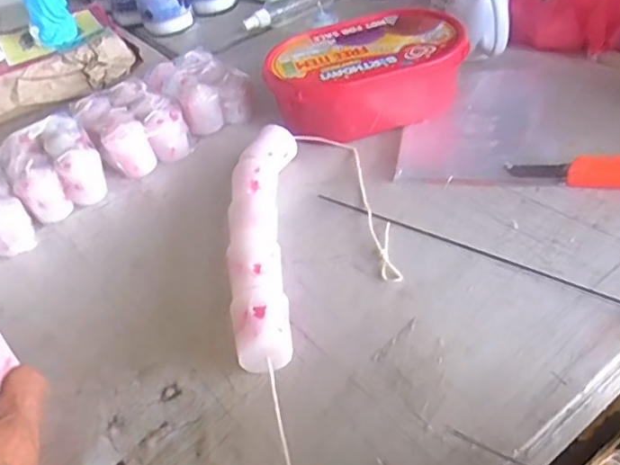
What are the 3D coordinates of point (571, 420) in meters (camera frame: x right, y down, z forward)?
(0.152, 0.109, 0.333)

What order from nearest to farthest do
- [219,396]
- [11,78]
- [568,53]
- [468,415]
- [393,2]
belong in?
[468,415] < [219,396] < [568,53] < [11,78] < [393,2]

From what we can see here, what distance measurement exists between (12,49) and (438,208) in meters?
0.578

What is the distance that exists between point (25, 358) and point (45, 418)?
5.4cm

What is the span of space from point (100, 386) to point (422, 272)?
0.765 ft

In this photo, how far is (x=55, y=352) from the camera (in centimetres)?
40.9

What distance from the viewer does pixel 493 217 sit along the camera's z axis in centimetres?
44.2

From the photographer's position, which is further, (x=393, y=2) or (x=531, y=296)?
(x=393, y=2)

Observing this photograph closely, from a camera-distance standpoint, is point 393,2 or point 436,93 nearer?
point 436,93

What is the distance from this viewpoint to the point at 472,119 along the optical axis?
53.9cm

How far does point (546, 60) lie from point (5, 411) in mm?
571

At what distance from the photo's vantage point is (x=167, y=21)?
2.716 feet

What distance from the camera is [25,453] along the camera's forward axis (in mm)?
307

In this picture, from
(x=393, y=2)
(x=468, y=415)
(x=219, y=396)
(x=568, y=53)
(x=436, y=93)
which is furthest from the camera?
(x=393, y=2)

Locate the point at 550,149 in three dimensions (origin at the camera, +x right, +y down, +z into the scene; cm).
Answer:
(20.5, -7.0, 48.8)

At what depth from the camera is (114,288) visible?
17.81 inches

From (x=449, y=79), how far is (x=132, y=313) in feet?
1.128

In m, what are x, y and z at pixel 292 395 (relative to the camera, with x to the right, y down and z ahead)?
(-0.010, 0.100, 0.353)

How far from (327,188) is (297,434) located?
0.227 m

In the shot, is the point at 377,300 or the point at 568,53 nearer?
the point at 377,300

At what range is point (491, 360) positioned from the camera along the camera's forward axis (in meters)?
0.354

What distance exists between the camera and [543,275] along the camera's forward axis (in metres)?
0.391

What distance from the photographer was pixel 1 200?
0.493 meters
